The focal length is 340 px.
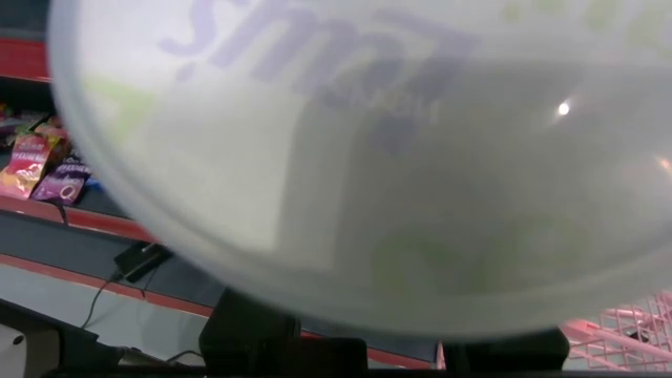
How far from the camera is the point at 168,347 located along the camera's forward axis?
1047 mm

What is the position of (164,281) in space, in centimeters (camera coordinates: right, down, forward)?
(-52.4, 28.9, 106.3)

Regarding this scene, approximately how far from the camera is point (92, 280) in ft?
3.543

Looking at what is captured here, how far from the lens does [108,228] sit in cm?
73.8

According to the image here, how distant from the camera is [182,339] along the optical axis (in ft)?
3.455

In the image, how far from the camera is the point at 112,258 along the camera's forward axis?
108.8 centimetres

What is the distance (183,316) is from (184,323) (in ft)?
0.079

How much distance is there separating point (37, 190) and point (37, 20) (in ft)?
1.815

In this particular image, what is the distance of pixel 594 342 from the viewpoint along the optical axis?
37.4 cm

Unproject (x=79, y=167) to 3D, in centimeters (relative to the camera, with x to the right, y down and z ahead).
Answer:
(-58.8, -5.0, 79.1)

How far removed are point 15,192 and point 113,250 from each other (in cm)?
37.1

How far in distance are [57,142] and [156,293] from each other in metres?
0.504

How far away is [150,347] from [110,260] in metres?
0.298

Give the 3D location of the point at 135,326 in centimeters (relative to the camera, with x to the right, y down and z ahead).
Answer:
(-62.0, 43.2, 107.5)

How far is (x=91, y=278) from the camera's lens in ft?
3.516

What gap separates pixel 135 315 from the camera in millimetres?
1088

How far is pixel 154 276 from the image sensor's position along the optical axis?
1076 mm
